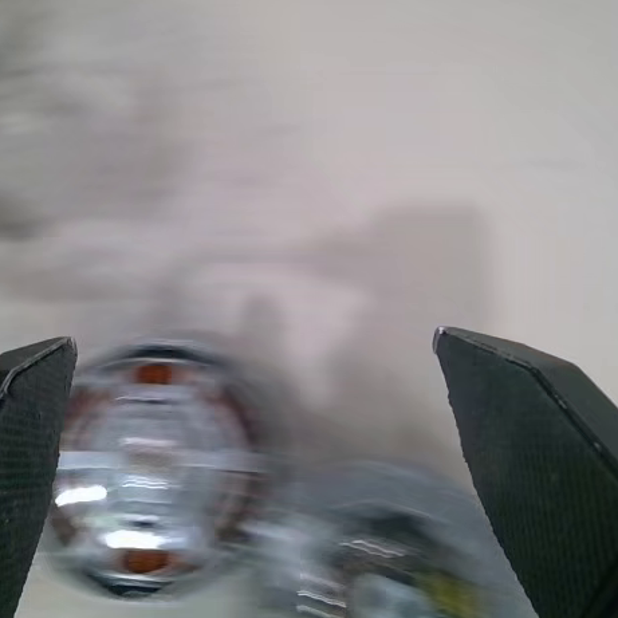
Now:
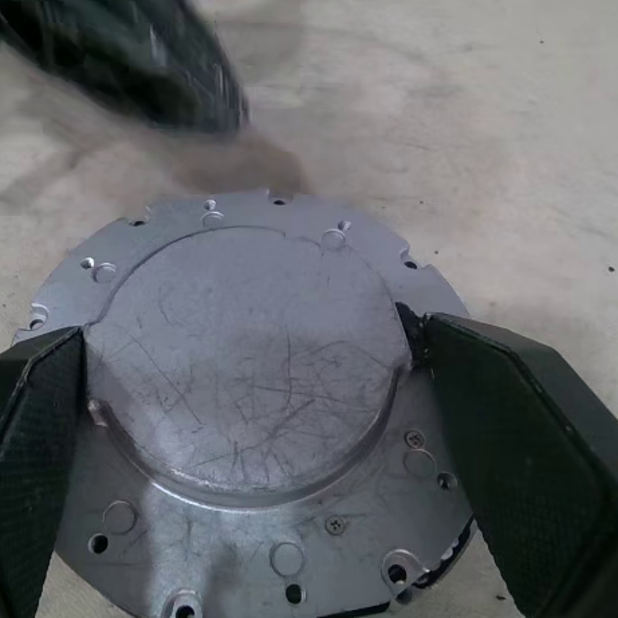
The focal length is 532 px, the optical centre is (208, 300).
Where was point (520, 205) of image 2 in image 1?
[298, 290]
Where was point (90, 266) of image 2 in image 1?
hidden
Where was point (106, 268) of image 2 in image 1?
hidden
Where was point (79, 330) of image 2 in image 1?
on the gripper
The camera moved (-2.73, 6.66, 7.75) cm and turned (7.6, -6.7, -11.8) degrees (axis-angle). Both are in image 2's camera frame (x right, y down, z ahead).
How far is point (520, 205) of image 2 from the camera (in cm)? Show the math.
Same point in image 1: (298, 290)
Lens distortion: small
Corrected for the turn = (298, 290) rotated by (-7.6, 6.7, 11.8) degrees = (357, 387)
Disparity in y = 387 - 205 = 182 px
Pixels from centre = 387 - 300 = 87 px
Depth = (focal length * move down - pixels from centre * move ahead) / disparity = (532 * 6.66 - 87 * 7.75) / 182 = (3543.12 - 674.25) / 182 = 2868.87 / 182 = 15.8 cm
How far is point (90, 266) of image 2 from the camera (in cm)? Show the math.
Same point in image 1: hidden, so can't triangulate
Depth by eye ~ 11.6 cm
